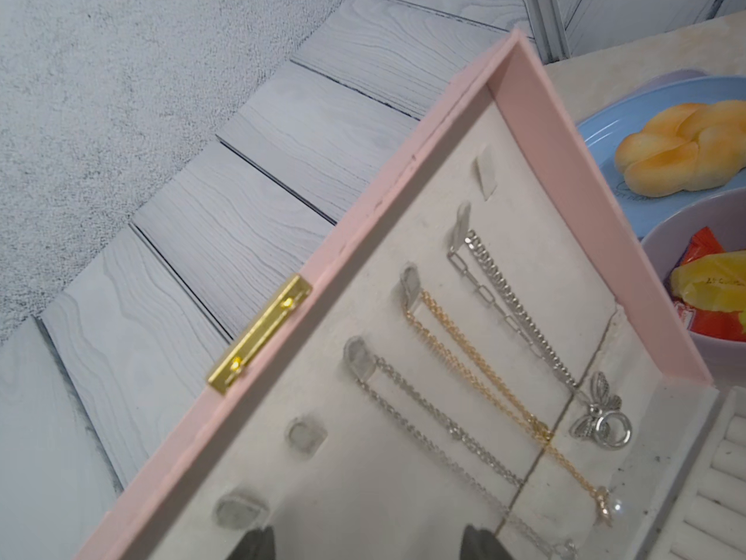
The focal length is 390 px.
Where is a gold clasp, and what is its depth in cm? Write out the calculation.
Pixel: (292, 292)
Edge pixels: (213, 386), (304, 279)
Apparent size = sqrt((304 - 213)^2 + (386 - 279)^2) = 140 px
Real size: about 3.0 cm
Distance = focal length * real size / apparent size = 390 * 3.0 / 140 = 8.4 cm
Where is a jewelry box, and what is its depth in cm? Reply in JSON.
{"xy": [339, 440], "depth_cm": 10.7}
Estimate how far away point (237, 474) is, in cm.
8.9
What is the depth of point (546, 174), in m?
0.141
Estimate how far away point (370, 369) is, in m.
0.114
